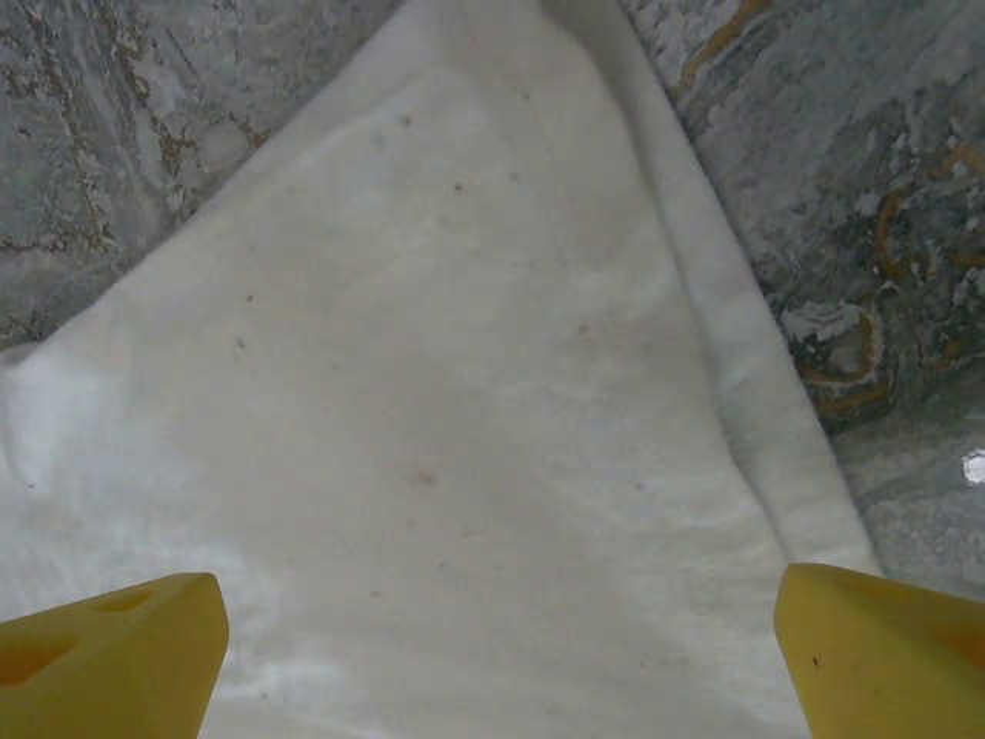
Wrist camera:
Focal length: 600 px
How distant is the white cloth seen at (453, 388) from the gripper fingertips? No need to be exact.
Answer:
Around 5 cm to the white cloth seen at (453, 388).
